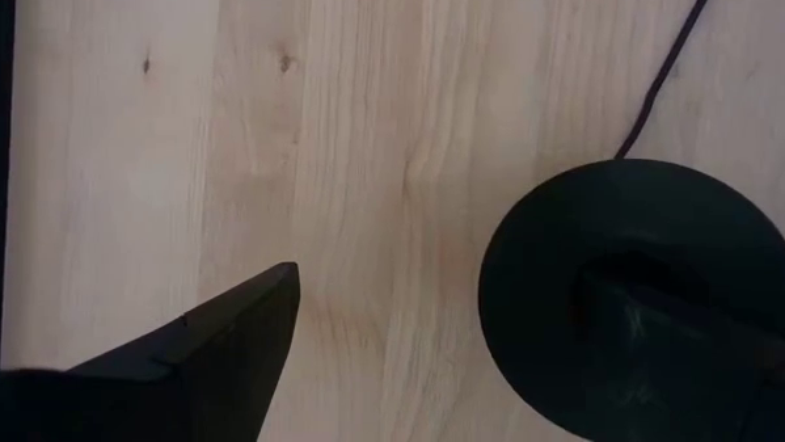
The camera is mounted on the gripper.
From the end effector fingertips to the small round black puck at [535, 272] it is 1.0 inches.
